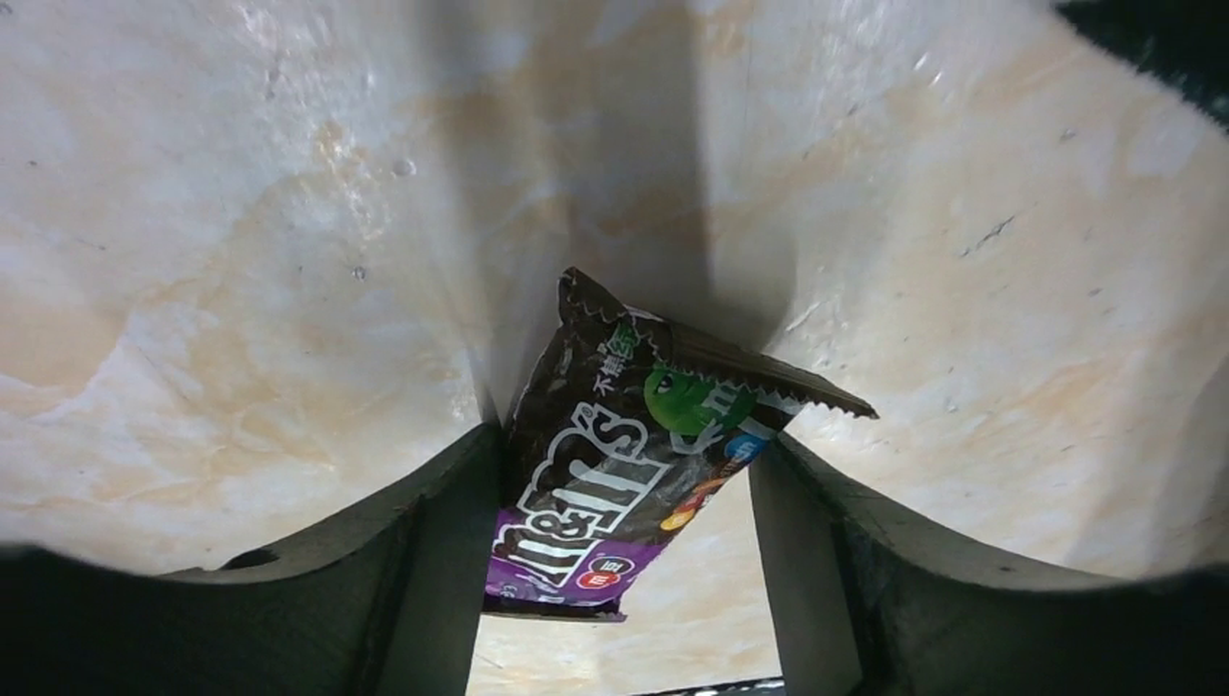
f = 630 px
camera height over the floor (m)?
Approx. 0.097 m
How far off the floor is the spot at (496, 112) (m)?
Approx. 0.000 m
